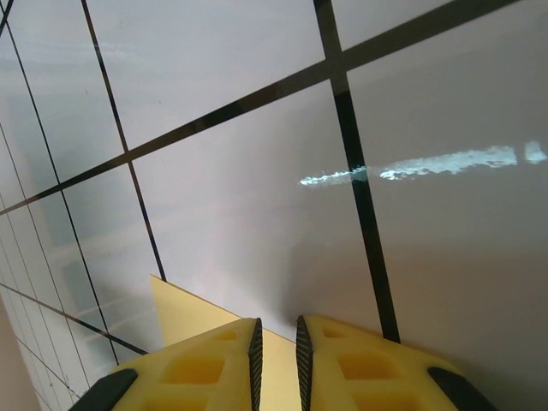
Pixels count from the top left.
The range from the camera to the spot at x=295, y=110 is 3.0 in.
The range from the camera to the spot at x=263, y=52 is 3.1 in.
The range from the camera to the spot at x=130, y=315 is 7.2 in.
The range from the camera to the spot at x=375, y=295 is 3.0 in.
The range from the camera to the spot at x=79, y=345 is 11.1 in.
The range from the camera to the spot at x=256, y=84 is 3.3 in.
